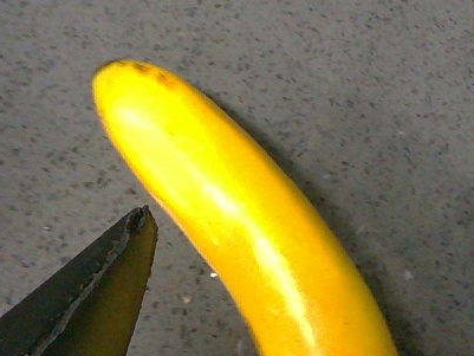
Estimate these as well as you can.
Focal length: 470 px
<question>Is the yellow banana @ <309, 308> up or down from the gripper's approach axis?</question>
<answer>down</answer>
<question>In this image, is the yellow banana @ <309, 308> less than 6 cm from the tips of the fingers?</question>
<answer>yep</answer>
